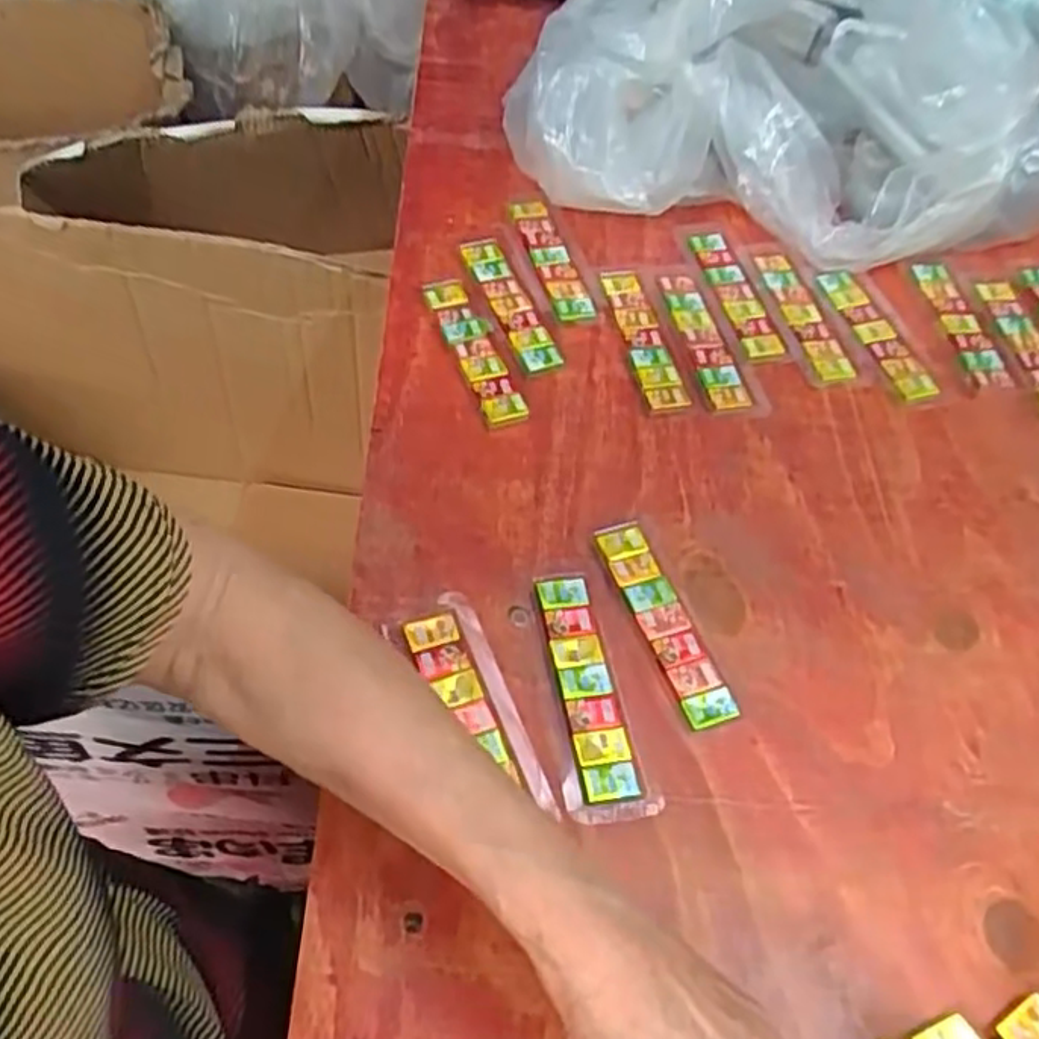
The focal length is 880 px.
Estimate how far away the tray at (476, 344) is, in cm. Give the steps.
Edges: (440, 281), (511, 424)
Real size: about 10.0 cm
Size in the image = sqrt((511 - 440)^2 + (424 - 281)^2) = 160 px
Distance from the camera = focal length * real size / size in the image = 880 * 10.0 / 160 = 55.0 cm
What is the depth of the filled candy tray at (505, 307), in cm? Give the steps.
Edges: (474, 240), (549, 373)
Real size: about 9.8 cm
Size in the image = sqrt((549 - 474)^2 + (373 - 240)^2) = 153 px
Distance from the camera = focal length * real size / size in the image = 880 * 9.8 / 153 = 56.4 cm
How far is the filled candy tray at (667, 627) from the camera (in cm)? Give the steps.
Edges: (609, 527), (717, 727)
Real size: about 11.8 cm
Size in the image = sqrt((717 - 609)^2 + (727 - 527)^2) = 227 px
Distance from the camera = focal length * real size / size in the image = 880 * 11.8 / 227 = 45.7 cm
